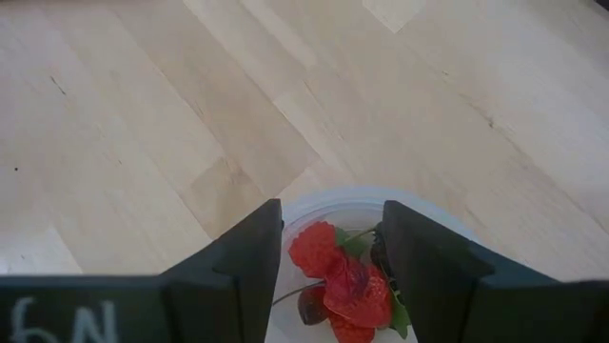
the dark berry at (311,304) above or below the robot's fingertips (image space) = below
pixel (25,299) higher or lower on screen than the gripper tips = lower
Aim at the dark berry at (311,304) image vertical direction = down
